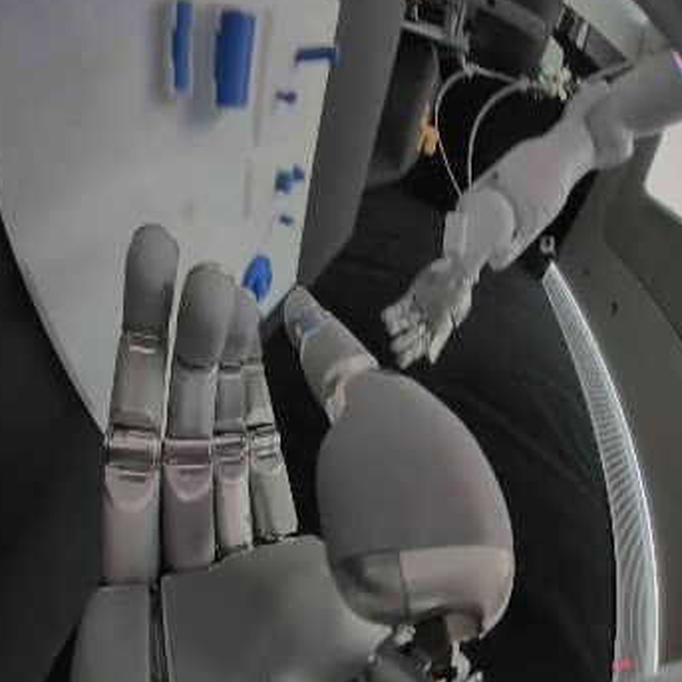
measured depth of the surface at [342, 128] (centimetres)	43.6
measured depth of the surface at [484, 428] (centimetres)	114.3
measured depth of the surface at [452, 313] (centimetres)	41.4
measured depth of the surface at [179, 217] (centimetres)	17.3
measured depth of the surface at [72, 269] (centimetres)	10.1
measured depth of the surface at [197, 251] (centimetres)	20.7
